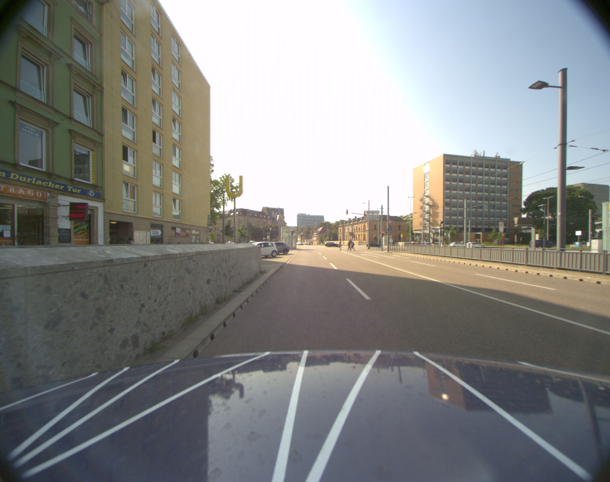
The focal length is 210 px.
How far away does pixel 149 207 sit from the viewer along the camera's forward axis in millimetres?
17894

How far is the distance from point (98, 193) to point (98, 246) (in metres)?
3.35

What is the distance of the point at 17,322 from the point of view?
5.08 feet

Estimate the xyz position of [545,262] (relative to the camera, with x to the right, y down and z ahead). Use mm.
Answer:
(11217, 892, 10023)

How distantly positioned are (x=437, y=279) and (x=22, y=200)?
61.5 feet

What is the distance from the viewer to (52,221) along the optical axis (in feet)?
36.7

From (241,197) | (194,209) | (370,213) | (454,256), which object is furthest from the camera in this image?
(370,213)

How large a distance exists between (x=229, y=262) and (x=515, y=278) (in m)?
11.8

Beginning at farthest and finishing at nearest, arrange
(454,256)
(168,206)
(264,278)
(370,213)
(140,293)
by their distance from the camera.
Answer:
(370,213)
(168,206)
(454,256)
(264,278)
(140,293)

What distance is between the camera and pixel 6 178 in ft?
30.8

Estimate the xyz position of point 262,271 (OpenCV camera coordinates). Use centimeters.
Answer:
(-220, 138, 1068)

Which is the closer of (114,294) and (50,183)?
(114,294)

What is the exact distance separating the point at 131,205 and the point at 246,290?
15.5m

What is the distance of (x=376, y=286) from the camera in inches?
296

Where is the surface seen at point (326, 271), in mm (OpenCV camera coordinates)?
(1082, 1472, 11423)

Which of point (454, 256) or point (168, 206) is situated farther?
point (168, 206)

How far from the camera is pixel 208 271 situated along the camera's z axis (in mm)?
4560

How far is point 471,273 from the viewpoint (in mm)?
10544

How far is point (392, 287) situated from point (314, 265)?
7102 mm

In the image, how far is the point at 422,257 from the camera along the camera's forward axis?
1964cm

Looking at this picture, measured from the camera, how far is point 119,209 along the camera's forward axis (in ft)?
49.4

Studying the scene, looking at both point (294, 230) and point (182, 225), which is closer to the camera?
point (182, 225)

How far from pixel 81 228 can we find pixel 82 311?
16.0 meters
